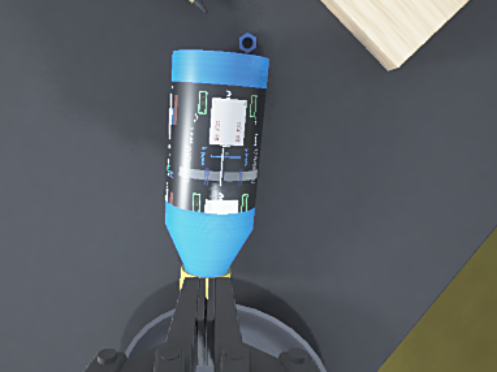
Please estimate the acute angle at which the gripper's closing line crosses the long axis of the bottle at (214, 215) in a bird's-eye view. 86 degrees
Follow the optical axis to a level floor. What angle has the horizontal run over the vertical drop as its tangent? 12 degrees
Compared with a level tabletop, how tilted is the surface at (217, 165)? 15 degrees
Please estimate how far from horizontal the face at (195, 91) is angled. 17 degrees
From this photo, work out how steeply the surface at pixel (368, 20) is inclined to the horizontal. 0 degrees
